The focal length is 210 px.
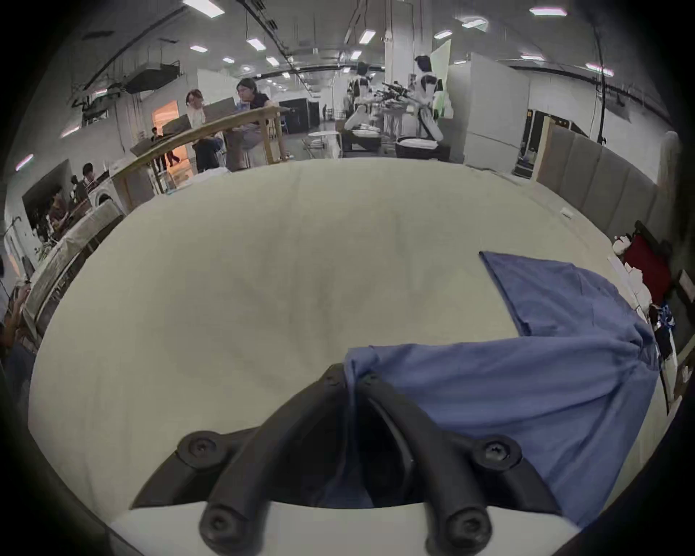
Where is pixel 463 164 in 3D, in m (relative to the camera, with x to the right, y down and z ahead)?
(1.611, -1.604, 2.307)

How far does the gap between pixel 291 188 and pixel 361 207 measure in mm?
203

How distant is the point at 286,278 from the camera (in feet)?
0.750

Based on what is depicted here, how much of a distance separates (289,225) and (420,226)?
20.7 centimetres

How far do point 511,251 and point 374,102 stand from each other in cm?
336.5

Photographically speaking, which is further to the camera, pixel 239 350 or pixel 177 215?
pixel 177 215

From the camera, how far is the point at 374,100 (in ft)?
7.568

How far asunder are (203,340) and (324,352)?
125 mm

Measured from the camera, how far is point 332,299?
205mm

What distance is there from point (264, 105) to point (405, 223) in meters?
2.154

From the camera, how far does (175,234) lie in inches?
13.02

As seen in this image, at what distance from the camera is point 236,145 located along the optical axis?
1.594 meters

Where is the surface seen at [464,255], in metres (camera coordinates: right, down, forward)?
(0.161, -0.033, 0.255)

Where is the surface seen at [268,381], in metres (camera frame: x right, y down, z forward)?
(-0.064, 0.083, 0.146)

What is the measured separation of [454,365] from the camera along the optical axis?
0.416 feet

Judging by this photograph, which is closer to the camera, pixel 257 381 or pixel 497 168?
pixel 257 381

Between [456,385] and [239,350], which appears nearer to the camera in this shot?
[456,385]

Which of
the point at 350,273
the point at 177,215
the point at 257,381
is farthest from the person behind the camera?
the point at 177,215

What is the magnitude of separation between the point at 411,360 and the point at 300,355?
0.296 ft

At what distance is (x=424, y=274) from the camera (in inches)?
9.02

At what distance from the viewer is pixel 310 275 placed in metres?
0.231

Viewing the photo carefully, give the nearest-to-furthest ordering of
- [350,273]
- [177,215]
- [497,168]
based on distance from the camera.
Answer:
[350,273], [177,215], [497,168]

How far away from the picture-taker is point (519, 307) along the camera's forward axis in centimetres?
18.3
